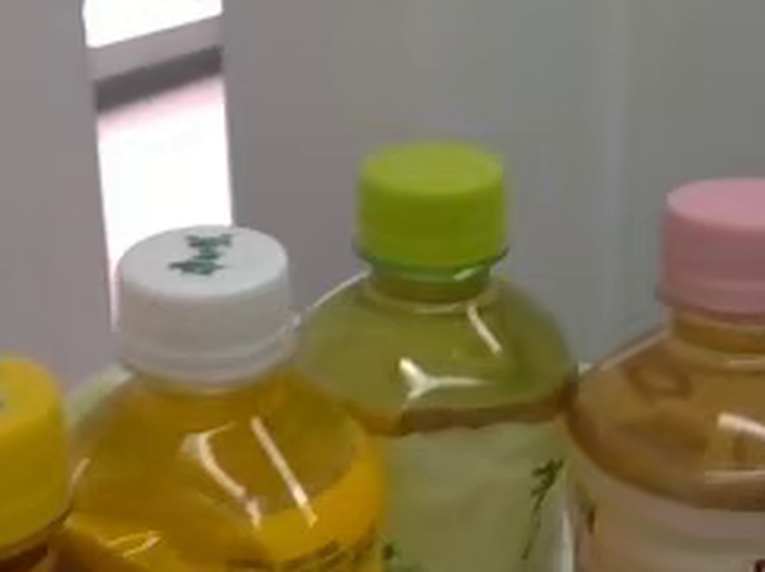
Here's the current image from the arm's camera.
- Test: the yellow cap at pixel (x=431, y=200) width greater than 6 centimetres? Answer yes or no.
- no
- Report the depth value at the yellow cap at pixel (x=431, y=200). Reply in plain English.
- 24.7 centimetres.
